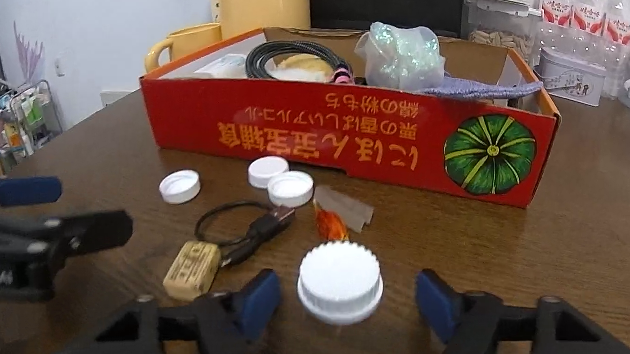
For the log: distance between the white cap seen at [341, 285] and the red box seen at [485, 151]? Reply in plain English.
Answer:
122 millimeters
